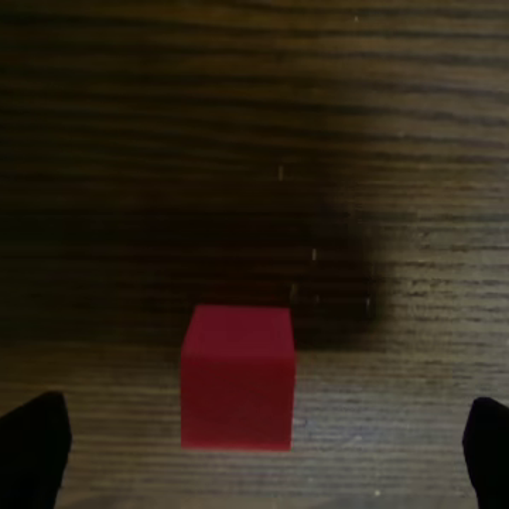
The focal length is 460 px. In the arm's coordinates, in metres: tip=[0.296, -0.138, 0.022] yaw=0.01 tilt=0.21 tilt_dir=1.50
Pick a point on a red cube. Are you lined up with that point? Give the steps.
Red cube: at (238, 358)
Going straight down, the gripper lands at: (263, 421)
Offset right in the image ≈ -0.006 m
Offset up in the image ≈ 0.013 m
Image right, in the arm's axes = (cos(yaw), sin(yaw)) = (cos(0.01), sin(0.01)) = (1.000, 0.010)
Image up, in the arm's axes = (-sin(yaw), cos(yaw)) = (-0.010, 1.000)
Move = offset right * image right + offset up * image up = -0.006 * (1.000, 0.010) + 0.013 * (-0.010, 1.000) = (-0.006, 0.013) m
Target = tip + move = (0.296, -0.138) + (-0.006, 0.013) = (0.290, -0.125) m
Length of the move = sqrt((-0.006)^2 + 0.013^2) = 0.014 m
Lined up (within 0.02 m)? 0.014 < 0.02, so yes
